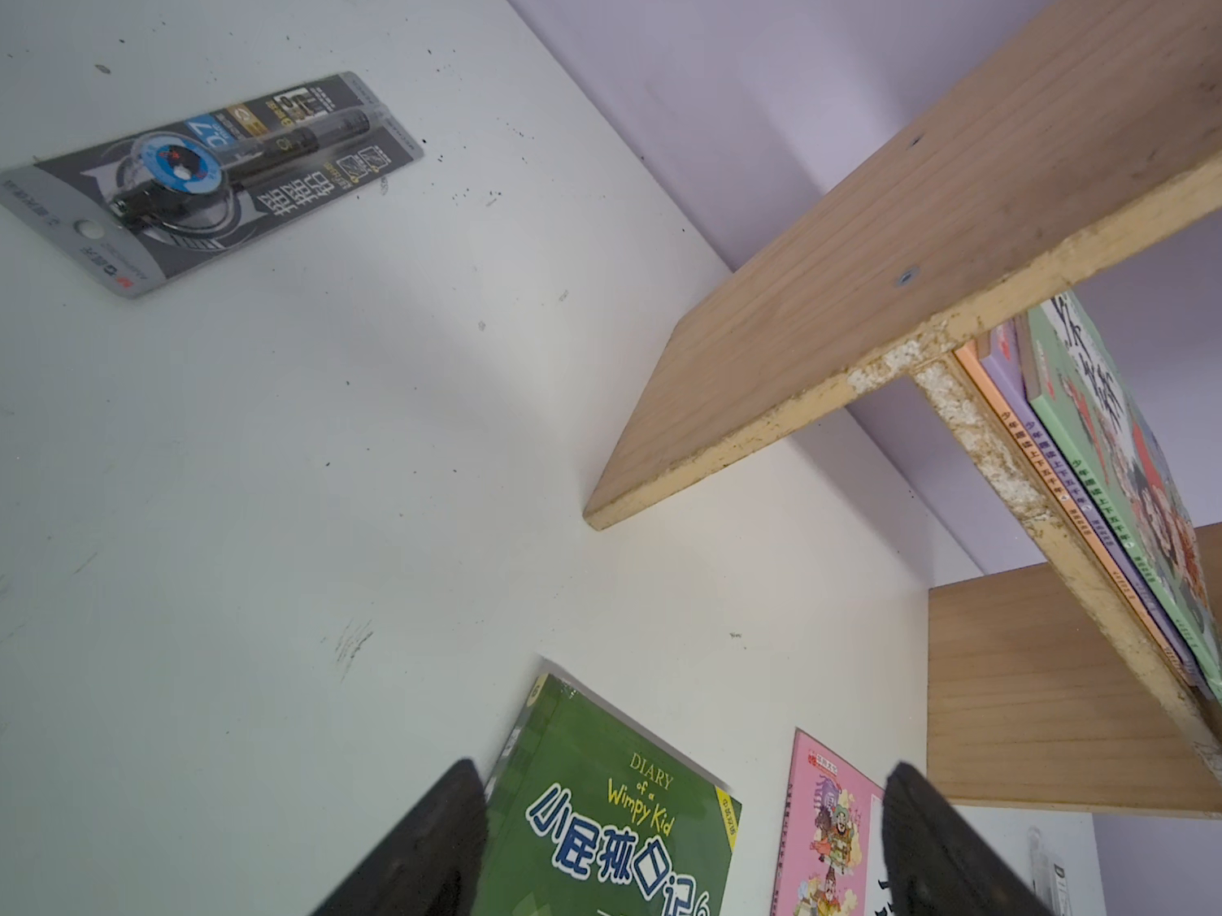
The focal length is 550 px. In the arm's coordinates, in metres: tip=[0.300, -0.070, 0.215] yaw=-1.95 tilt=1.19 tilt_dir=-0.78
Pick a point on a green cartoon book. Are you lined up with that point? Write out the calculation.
Green cartoon book: at (612, 825)
Spot straight below the gripper: (342, 812)
Offset right in the picture ~ 0.121 m
Offset up in the picture ~ -0.003 m
Picture right, in the arm's axes = (cos(yaw), sin(yaw)) = (cos(-1.95), sin(-1.95)) = (-0.370, -0.929)
Picture up, in the arm's axes = (-sin(yaw), cos(yaw)) = (0.929, -0.370)
Move = offset right * picture right + offset up * picture up = 0.121 * (-0.370, -0.929) + (-0.003) * (0.929, -0.370) = (-0.048, -0.111) m
New position = tip + move = (0.300, -0.070) + (-0.048, -0.111) = (0.252, -0.181) m
Distance to move = sqrt((-0.048)**2 + (-0.111)**2) = 0.121 m
Lined up (within 0.02 m)? 0.121 >= 0.02, so no
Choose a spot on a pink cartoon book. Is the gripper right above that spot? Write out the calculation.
Pink cartoon book: at (829, 890)
Spot straight below the gripper: (342, 812)
Offset right in the picture ~ 0.307 m
Offset up in the picture ~ -0.038 m
Picture right, in the arm's axes = (cos(yaw), sin(yaw)) = (cos(-1.95), sin(-1.95)) = (-0.370, -0.929)
Picture up, in the arm's axes = (-sin(yaw), cos(yaw)) = (0.929, -0.370)
Move = offset right * picture right + offset up * picture up = 0.307 * (-0.370, -0.929) + (-0.038) * (0.929, -0.370) = (-0.149, -0.271) m
New position = tip + move = (0.300, -0.070) + (-0.149, -0.271) = (0.151, -0.341) m
Distance to move = sqrt((-0.149)**2 + (-0.271)**2) = 0.309 m
Lined up (within 0.02 m)? 0.309 >= 0.02, so no
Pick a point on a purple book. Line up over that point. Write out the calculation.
Purple book: at (1002, 362)
Spot straight below the gripper: (342, 812)
Offset right in the picture ~ 0.107 m
Offset up in the picture ~ 0.126 m
Picture right, in the arm's axes = (cos(yaw), sin(yaw)) = (cos(-1.95), sin(-1.95)) = (-0.370, -0.929)
Picture up, in the arm's axes = (-sin(yaw), cos(yaw)) = (0.929, -0.370)
Move = offset right * picture right + offset up * picture up = 0.107 * (-0.370, -0.929) + 0.126 * (0.929, -0.370) = (0.077, -0.146) m
New position = tip + move = (0.300, -0.070) + (0.077, -0.146) = (0.377, -0.216) m
Distance to move = sqrt(0.077**2 + (-0.146)**2) = 0.165 m
Lined up already (within 0.02 m)? 0.165 >= 0.02, so no
